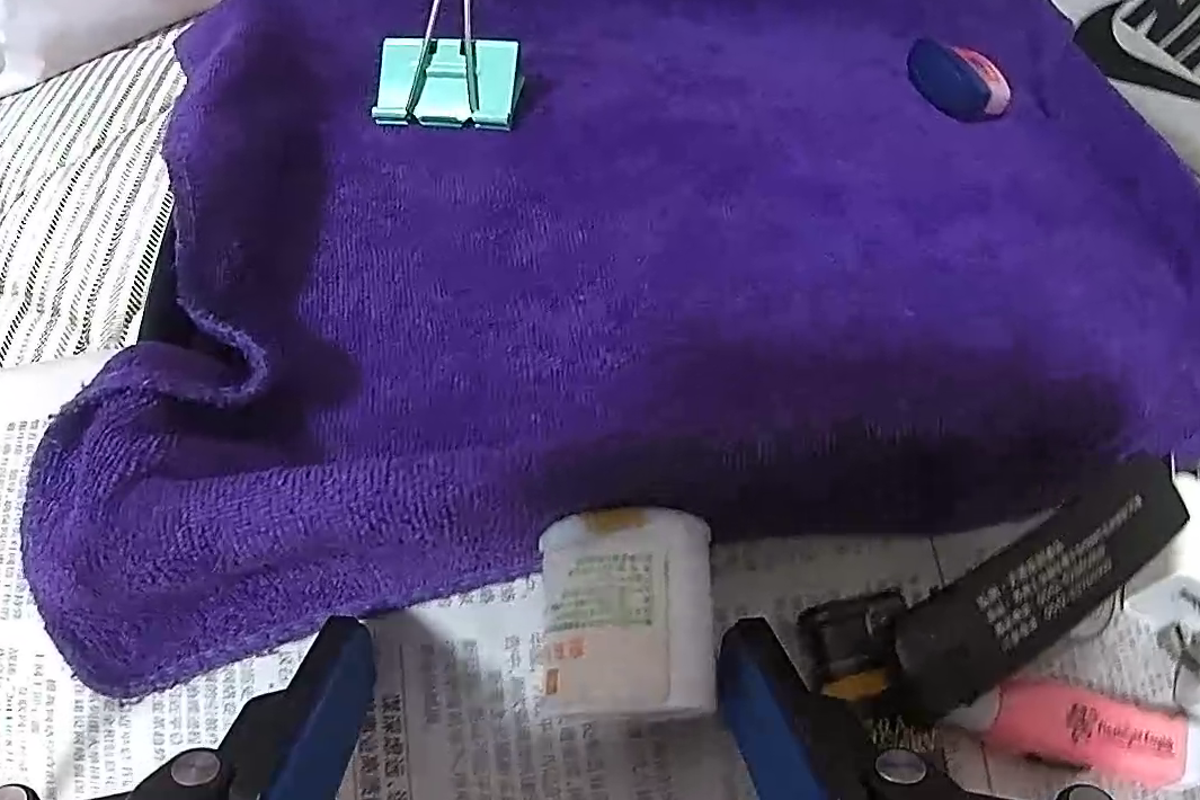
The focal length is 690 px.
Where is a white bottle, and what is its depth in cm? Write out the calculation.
Location: (629, 619)
Endpoints: (627, 508), (627, 718)
Size in the image = 718 − 508 = 210 px
Real size ≈ 3.1 cm
Distance = focal length × real size / size in the image = 690 × 3.1 / 210 = 10.2 cm
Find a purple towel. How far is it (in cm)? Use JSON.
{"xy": [672, 258], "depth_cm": 16.1}
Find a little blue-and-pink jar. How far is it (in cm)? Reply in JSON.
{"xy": [959, 80], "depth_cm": 19.2}
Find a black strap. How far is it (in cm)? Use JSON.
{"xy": [1043, 585], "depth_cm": 9.9}
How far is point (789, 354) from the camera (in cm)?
14.9
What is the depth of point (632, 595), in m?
0.098
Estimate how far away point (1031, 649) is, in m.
0.097
